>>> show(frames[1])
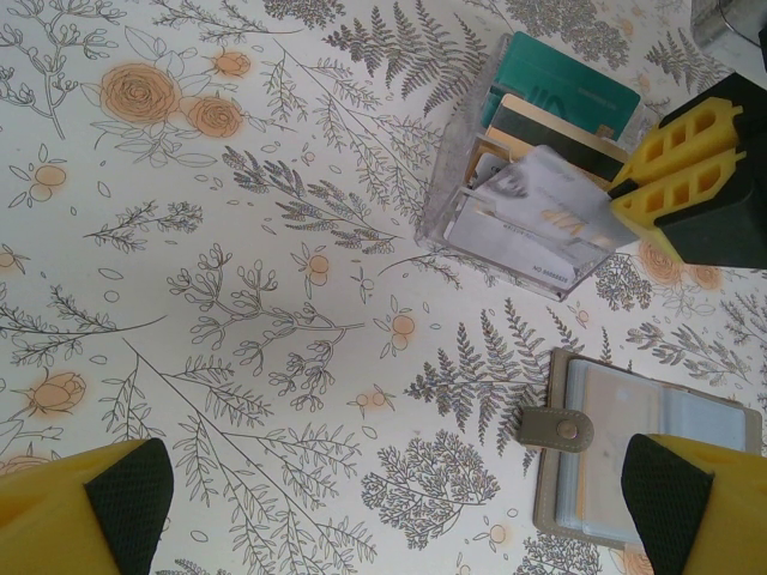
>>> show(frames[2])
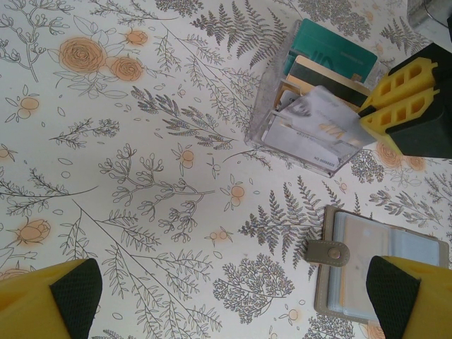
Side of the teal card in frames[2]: right.
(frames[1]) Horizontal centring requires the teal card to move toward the left.
